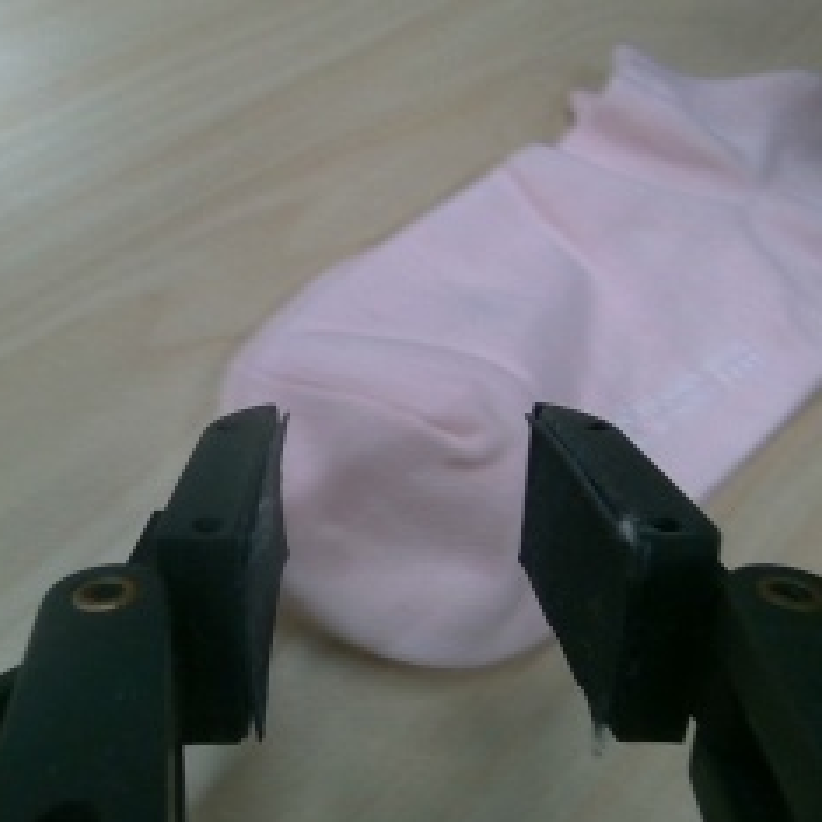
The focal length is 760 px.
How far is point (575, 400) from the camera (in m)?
0.144
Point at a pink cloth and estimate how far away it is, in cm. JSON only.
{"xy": [683, 253], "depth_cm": 16.9}
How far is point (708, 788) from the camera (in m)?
0.067
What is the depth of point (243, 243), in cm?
16.4
